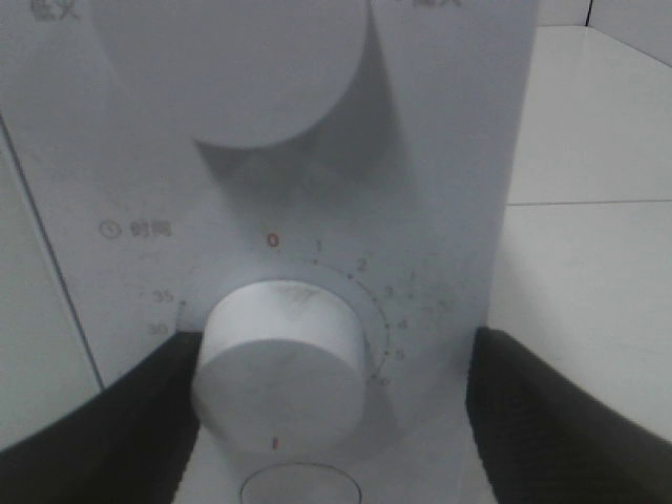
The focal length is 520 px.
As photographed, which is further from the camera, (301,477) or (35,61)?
(301,477)

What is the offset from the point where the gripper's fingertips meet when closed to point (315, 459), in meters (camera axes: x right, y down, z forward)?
(-0.006, 0.031, 0.024)

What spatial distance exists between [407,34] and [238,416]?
8.2cm

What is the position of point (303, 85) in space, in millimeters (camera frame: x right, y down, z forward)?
(-5, -21, 74)

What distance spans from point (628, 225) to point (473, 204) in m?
0.319

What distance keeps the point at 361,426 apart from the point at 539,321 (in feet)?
0.598

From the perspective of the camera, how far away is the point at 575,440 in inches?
2.94

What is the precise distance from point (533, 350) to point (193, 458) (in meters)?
0.187

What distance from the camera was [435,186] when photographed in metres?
0.101

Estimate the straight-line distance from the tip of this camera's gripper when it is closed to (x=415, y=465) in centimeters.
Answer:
4.8

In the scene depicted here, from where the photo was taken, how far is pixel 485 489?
0.206 metres

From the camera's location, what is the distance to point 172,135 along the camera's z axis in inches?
3.77

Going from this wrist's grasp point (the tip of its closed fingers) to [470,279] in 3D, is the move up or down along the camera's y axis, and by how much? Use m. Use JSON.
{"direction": "up", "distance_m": 0.021}

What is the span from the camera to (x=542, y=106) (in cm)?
57.1

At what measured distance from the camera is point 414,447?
0.143 metres

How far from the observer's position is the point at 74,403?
13.4 cm

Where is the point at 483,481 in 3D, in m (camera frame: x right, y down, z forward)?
(0.058, 0.099, 0.209)

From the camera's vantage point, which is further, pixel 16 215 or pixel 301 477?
pixel 301 477

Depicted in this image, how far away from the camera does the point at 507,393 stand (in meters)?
0.098

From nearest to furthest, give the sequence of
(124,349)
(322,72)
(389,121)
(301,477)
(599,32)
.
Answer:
(322,72) < (389,121) < (124,349) < (301,477) < (599,32)

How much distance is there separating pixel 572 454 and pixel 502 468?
3.0 centimetres

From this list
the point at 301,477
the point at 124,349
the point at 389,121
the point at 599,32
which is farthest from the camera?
the point at 599,32

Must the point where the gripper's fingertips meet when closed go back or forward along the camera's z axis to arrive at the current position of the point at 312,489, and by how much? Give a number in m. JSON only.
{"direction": "forward", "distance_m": 0.031}

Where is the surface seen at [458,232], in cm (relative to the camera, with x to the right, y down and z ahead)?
(2.5, 0.0, 10.7)

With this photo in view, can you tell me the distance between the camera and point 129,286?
0.114 metres

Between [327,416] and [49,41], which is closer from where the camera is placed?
[49,41]
